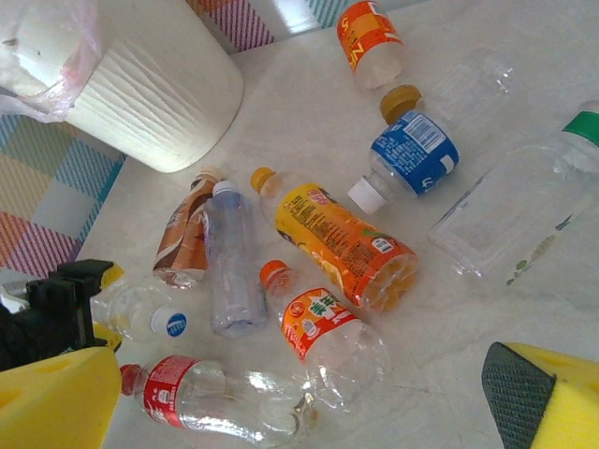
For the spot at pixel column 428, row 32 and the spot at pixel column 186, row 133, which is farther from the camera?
The spot at pixel column 186, row 133.
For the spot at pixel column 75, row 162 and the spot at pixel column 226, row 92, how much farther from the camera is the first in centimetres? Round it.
16 cm.
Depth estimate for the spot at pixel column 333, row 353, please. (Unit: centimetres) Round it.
27 cm.
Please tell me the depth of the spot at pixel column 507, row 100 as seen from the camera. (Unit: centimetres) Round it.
29 cm.
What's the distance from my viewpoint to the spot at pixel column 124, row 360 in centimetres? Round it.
47 cm.
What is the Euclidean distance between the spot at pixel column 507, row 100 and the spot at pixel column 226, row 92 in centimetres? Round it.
38 cm.
